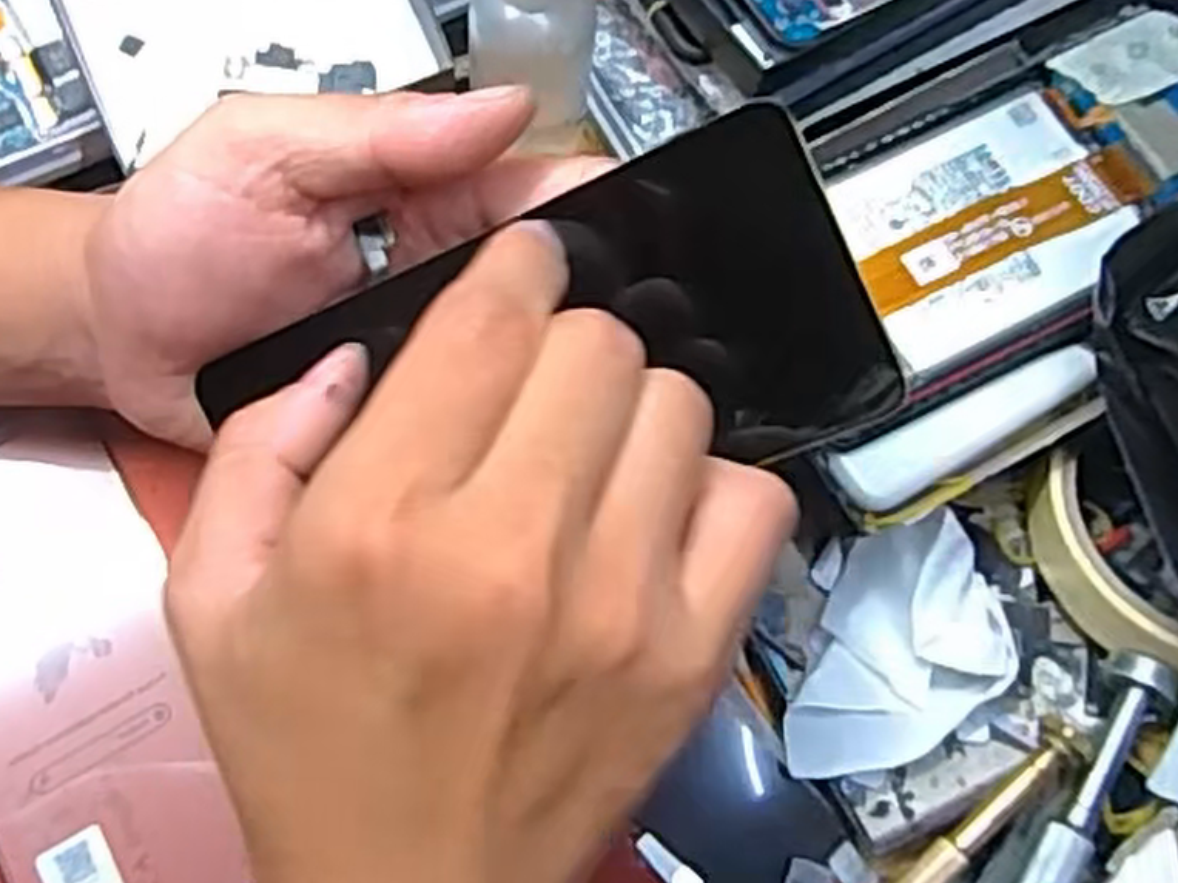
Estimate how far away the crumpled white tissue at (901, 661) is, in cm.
30.6
